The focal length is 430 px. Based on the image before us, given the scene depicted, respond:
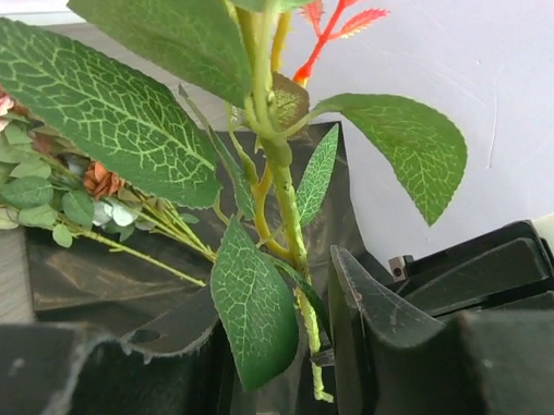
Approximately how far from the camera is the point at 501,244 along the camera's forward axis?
0.215m

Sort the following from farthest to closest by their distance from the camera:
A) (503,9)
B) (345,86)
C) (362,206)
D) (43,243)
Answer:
(362,206) → (345,86) → (503,9) → (43,243)

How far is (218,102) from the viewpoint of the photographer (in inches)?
31.98

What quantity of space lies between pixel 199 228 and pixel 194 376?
0.622m

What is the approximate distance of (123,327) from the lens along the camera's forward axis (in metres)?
0.540

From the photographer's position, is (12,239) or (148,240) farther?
(148,240)

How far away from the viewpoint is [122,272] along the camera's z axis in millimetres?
567

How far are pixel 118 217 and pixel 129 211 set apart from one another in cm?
1.5

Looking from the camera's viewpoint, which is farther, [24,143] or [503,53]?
[503,53]

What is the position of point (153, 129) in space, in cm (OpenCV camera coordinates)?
(-2.9, -1.8, 10.2)

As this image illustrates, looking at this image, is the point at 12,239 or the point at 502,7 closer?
the point at 12,239

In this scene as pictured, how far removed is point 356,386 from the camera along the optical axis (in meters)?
0.073

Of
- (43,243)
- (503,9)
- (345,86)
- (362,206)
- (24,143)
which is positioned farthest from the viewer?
(362,206)

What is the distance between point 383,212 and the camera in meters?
0.831

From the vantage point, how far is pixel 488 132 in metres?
0.653

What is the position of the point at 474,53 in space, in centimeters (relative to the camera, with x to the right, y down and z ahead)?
(29.8, -23.2, 62.0)

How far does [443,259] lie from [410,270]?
25 millimetres

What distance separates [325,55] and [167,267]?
46.1 centimetres

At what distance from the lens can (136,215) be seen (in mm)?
565

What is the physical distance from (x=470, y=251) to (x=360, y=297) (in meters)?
0.159

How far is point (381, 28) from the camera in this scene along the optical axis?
688 millimetres

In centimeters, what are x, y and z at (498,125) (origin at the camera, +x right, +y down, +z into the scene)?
(34.6, -12.8, 64.1)

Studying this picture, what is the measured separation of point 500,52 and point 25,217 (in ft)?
2.159
